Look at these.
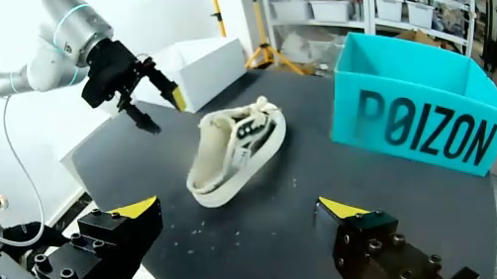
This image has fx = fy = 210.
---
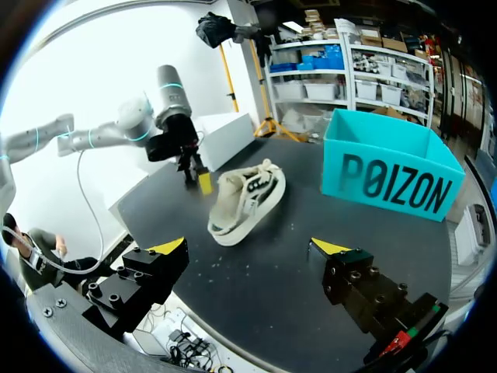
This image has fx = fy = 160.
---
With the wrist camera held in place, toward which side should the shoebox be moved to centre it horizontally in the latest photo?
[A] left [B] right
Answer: A
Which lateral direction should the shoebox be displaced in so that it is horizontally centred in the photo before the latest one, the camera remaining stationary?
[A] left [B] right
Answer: A
